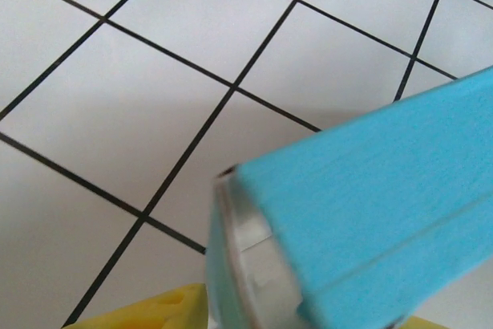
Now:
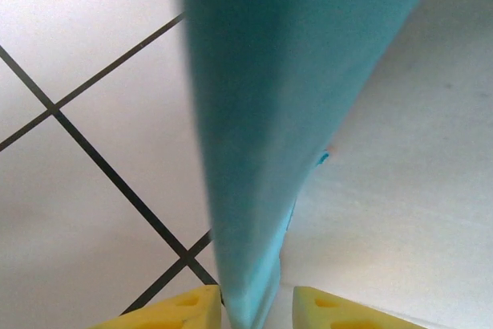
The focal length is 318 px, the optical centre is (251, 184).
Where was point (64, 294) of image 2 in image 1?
[48, 270]
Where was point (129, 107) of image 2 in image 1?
[61, 115]
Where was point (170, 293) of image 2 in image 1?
[137, 244]
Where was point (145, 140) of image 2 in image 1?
[83, 138]
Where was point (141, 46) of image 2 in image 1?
[57, 64]
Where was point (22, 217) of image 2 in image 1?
out of view
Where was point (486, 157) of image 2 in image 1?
[332, 106]
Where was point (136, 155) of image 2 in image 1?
[79, 151]
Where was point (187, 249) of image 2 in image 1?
[142, 210]
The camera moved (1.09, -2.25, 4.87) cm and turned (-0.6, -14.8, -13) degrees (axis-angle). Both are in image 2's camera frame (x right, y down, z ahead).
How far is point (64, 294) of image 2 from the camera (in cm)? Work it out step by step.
In image 1: (48, 270)
Lens distortion: small
With the camera's turn undone = (48, 270) rotated by (0.6, 14.8, 13) degrees = (137, 223)
Parallax in x = 137 - 64 = 73 px
Pixels from centre = 137 - 251 = -114 px
Depth = (focal length * move right - pixels from centre * move ahead) / parallax = (318 * 1.09 - (-114) * 4.87) / 73 = (346.62 - (-555.18)) / 73 = 901.8 / 73 = 12.4 cm
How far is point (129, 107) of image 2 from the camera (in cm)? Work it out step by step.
In image 1: (61, 115)
Lens distortion: small
With the camera's turn undone = (61, 115) rotated by (0.6, 14.8, 13) degrees = (176, 90)
Parallax in x = 176 - 129 = 47 px
Pixels from centre = 176 - 251 = -75 px
Depth = (focal length * move right - pixels from centre * move ahead) / parallax = (318 * 1.09 - (-75) * 4.87) / 47 = (346.62 - (-365.25)) / 47 = 711.87 / 47 = 15.1 cm
